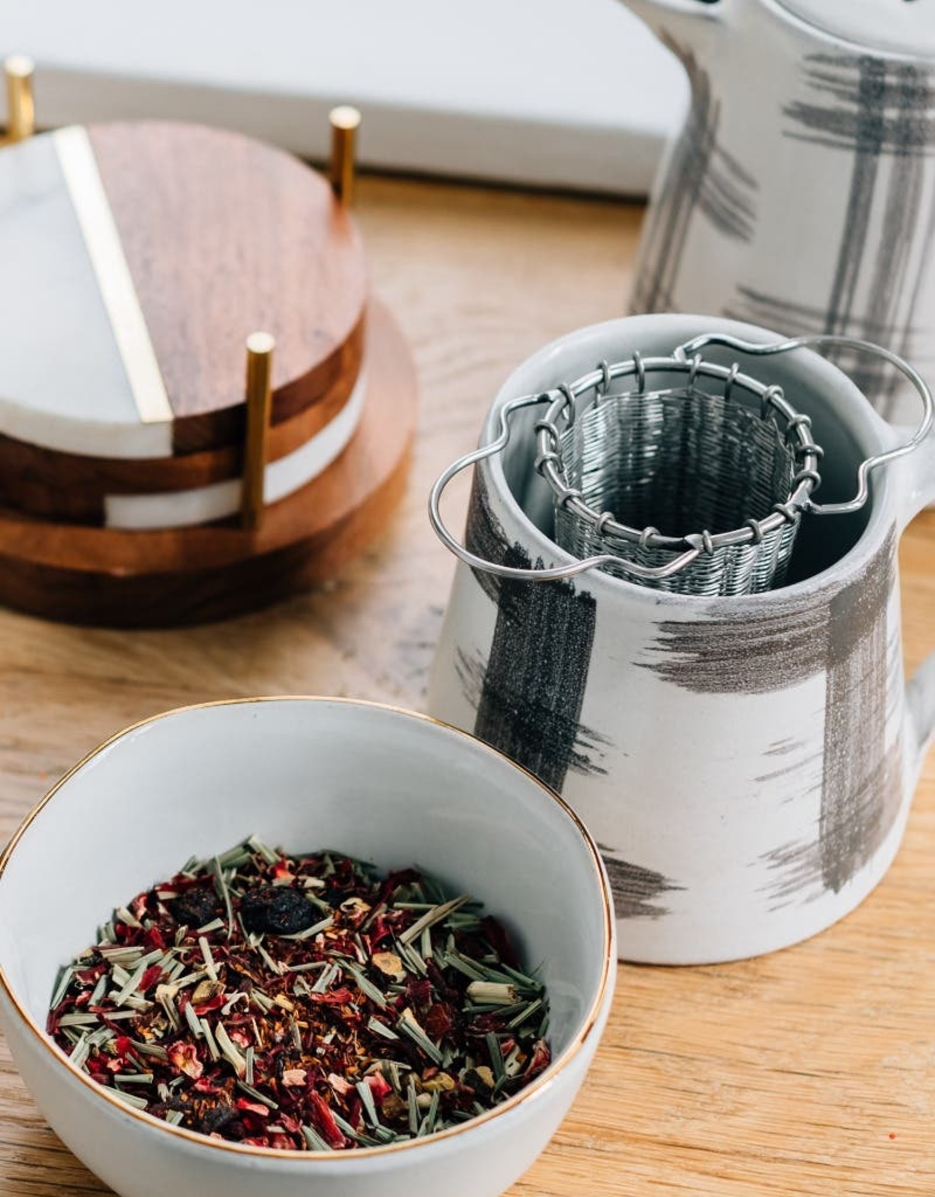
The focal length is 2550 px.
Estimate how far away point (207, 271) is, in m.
0.587
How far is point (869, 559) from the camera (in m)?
0.470
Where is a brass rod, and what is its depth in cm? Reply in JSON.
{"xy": [258, 426], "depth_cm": 55.2}
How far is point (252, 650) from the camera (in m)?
0.576
